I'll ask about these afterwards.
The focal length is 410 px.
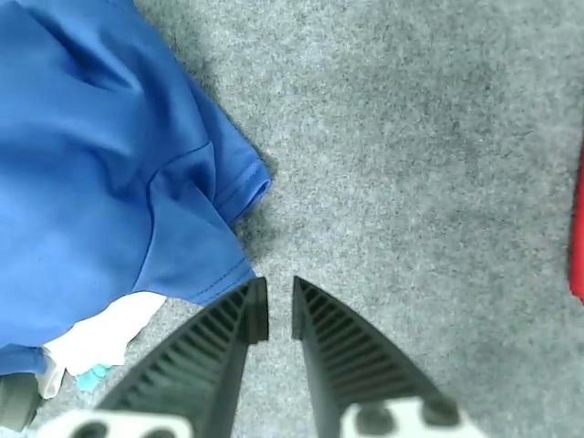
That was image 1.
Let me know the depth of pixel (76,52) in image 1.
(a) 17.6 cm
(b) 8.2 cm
a

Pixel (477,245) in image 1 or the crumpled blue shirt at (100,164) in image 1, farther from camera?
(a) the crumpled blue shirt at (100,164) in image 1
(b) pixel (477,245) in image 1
b

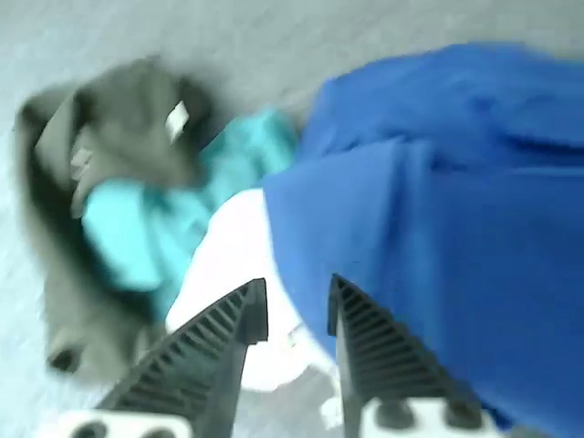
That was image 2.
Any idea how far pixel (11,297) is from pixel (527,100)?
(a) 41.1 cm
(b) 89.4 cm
a

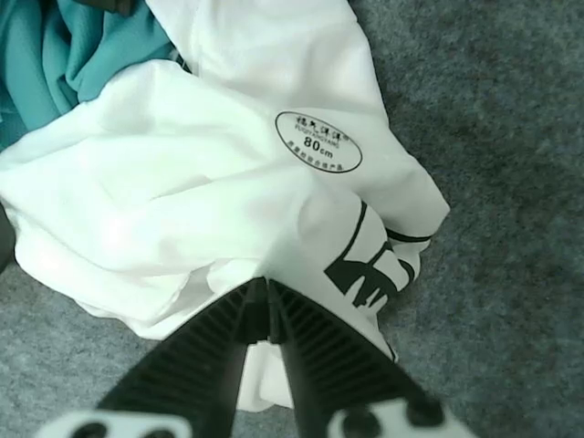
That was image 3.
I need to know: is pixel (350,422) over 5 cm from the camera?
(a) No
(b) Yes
b

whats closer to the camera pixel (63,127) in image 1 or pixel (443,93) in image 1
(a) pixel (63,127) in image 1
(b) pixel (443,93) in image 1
a

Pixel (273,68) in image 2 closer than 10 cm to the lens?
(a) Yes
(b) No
b

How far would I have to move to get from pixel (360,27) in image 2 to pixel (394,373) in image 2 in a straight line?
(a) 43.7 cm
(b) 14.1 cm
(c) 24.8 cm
c

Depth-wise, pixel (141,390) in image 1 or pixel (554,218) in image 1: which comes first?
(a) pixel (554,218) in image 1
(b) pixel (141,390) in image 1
b

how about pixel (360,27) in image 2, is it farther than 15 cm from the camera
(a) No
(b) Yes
b

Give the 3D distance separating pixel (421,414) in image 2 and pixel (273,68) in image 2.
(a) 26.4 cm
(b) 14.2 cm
a

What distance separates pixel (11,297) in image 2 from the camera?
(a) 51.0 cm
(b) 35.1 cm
b

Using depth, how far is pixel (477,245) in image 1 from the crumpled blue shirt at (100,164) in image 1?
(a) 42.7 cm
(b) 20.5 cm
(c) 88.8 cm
b

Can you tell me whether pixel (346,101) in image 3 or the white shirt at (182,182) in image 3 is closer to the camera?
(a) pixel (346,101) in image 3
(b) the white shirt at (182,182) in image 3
b

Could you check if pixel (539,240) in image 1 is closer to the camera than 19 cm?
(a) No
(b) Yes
a

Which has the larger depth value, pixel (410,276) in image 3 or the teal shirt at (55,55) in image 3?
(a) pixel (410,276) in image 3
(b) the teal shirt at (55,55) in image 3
a

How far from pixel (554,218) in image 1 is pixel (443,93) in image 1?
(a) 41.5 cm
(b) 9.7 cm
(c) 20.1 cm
b

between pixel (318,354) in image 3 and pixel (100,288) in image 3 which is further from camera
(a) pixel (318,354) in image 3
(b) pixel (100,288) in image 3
b

